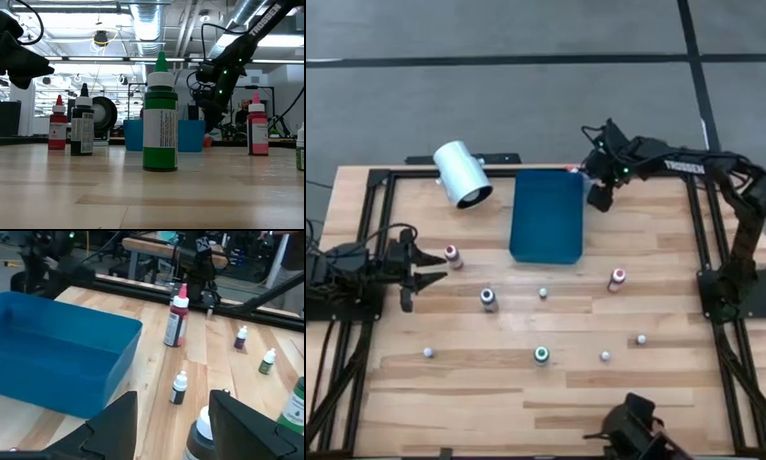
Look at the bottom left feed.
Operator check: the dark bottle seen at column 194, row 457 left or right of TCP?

Right.

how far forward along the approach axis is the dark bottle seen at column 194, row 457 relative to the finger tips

82 mm.

